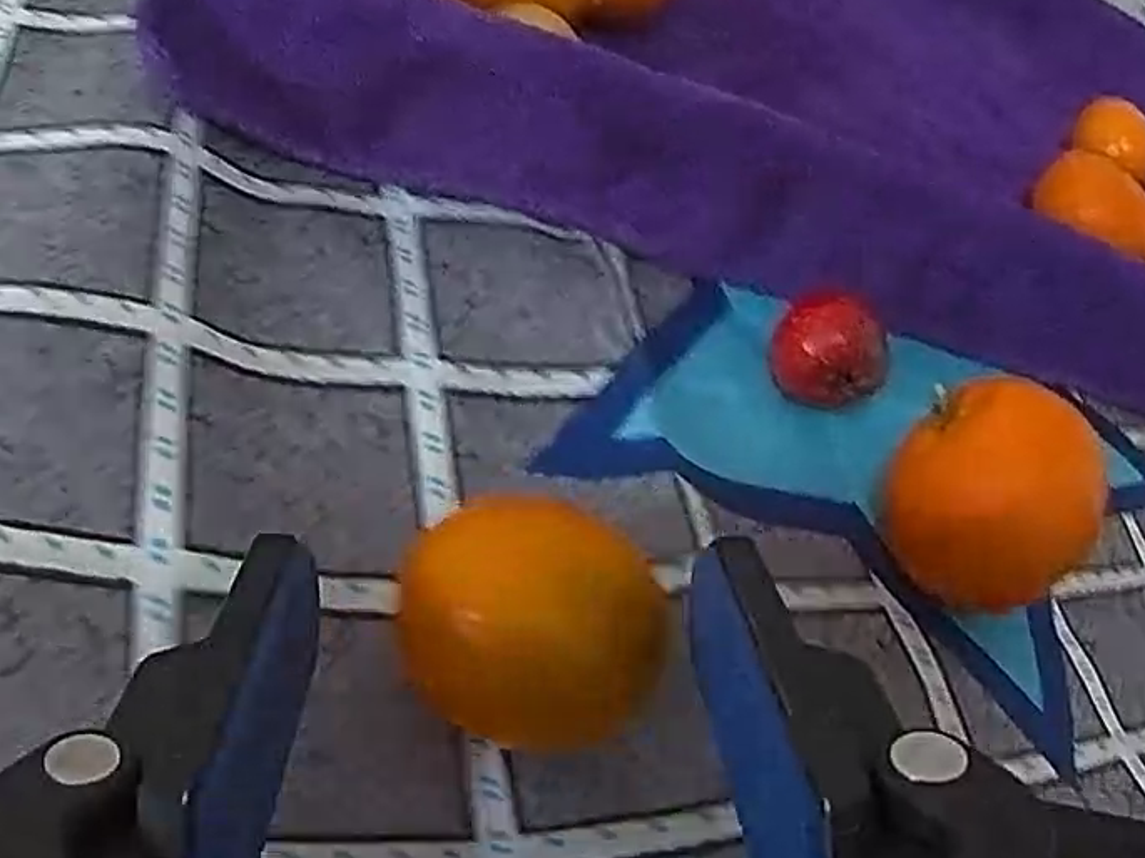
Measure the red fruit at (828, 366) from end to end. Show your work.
Actual size ≈ 2.2 cm
Opposite edges: (828, 291), (828, 407)
Apparent size = 407 - 291 = 116 px
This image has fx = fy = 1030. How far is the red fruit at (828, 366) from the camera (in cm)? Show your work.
Distance = focal length × actual size / apparent size = 1030 × 2.2 / 116 = 19.5 cm
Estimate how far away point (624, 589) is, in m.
0.12
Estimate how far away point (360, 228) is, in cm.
18.4
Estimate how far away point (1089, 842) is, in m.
0.07
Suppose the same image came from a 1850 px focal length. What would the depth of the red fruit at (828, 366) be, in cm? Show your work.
Distance = focal length × actual size / apparent size = 1850 × 2.2 / 116 = 35.1 cm
